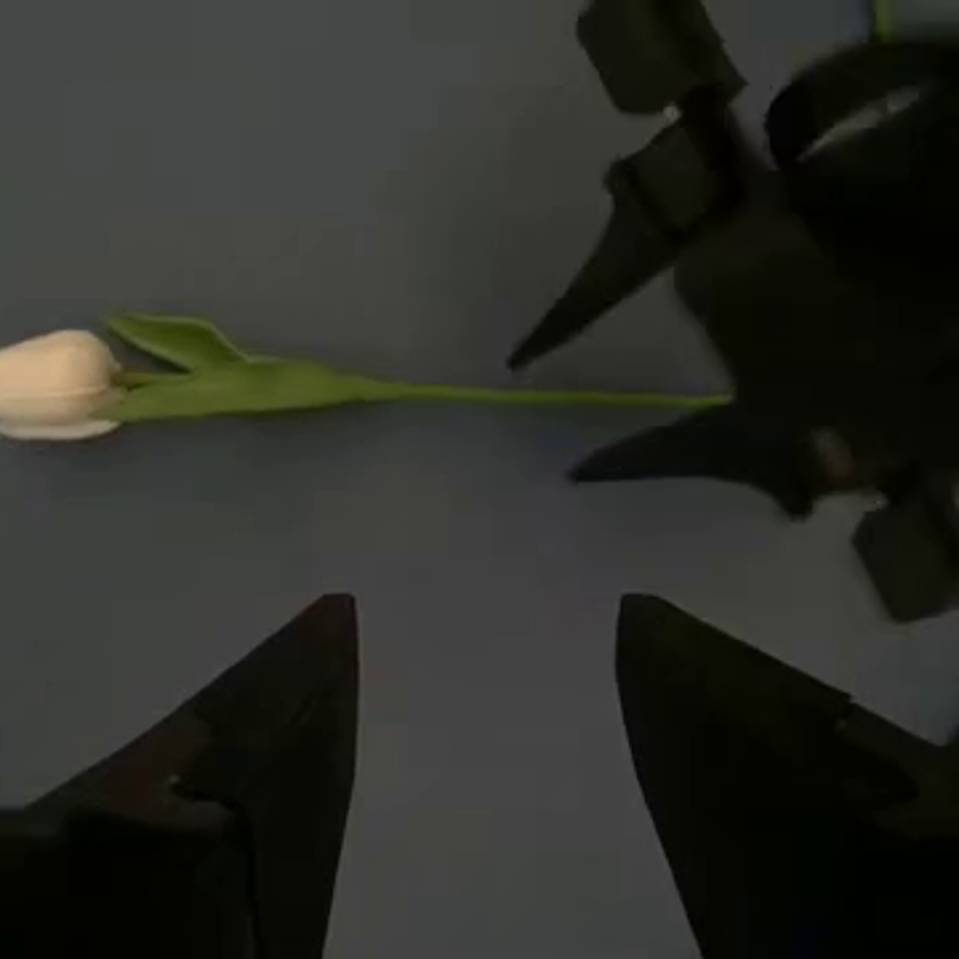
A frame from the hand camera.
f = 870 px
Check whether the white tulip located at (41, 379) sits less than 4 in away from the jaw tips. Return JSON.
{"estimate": false}
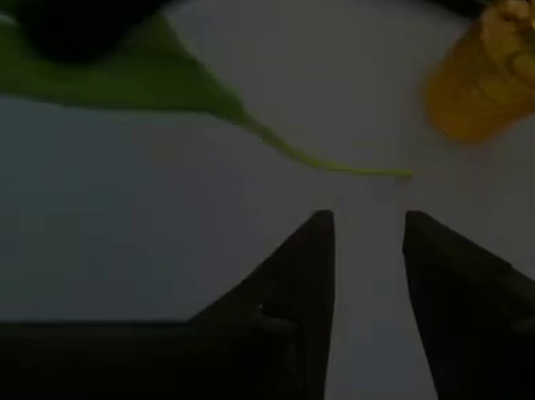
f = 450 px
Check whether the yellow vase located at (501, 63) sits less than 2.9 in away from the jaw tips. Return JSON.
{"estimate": false}
